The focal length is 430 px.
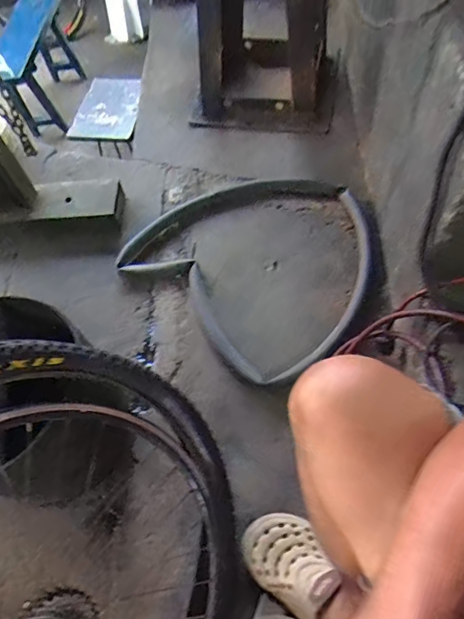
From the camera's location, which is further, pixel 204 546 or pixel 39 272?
pixel 39 272

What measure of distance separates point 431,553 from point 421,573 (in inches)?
0.63

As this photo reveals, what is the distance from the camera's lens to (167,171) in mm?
1239

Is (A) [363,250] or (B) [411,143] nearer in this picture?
(B) [411,143]

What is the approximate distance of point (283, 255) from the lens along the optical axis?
1086 millimetres

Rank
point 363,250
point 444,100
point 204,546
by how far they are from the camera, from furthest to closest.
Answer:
point 363,250 > point 204,546 > point 444,100

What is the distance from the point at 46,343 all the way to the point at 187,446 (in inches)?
11.18

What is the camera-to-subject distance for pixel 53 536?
0.789 meters

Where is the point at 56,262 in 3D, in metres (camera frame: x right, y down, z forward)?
(-0.436, -0.117, 1.076)

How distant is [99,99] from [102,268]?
1.222 meters

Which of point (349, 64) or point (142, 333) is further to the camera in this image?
point (349, 64)

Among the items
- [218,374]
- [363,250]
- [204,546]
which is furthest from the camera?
[363,250]

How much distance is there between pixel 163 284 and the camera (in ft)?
3.457

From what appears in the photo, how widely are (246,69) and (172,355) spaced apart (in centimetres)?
110.1

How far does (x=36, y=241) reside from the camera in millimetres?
1104

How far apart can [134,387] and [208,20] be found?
37.91 inches

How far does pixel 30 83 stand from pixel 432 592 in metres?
2.709

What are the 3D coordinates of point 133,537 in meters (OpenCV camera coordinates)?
(-0.177, 0.413, 0.775)

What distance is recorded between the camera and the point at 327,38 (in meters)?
1.365

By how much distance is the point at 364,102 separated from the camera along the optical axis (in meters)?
1.021

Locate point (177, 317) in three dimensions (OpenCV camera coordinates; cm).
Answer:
(-12.6, 1.8, 100.2)

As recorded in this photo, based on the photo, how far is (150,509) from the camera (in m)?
0.798

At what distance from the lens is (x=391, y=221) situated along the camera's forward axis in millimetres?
987
